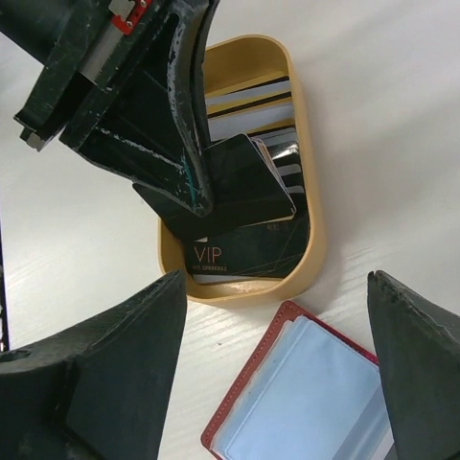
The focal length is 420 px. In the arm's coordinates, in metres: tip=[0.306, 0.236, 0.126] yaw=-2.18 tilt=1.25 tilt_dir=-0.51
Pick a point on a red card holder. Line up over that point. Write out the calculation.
Red card holder: at (288, 311)
Where the gripper would land: (330, 321)
Error right in the picture ≈ -0.026 m
Error up in the picture ≈ 0.007 m
Picture right, in the arm's axes = (cos(yaw), sin(yaw)) = (cos(-2.18), sin(-2.18)) = (-0.572, -0.820)
Picture up, in the arm's axes = (-sin(yaw), cos(yaw)) = (0.820, -0.572)
Move = error right * picture right + error up * picture up = -0.026 * (-0.572, -0.820) + 0.007 * (0.820, -0.572) = (0.021, 0.017) m
Target = tip + move = (0.306, 0.236) + (0.021, 0.017) = (0.327, 0.253) m
Length of the move = sqrt(0.021^2 + 0.017^2) = 0.027 m
Lined up already (within 0.02 m)? 0.027 >= 0.02, so no
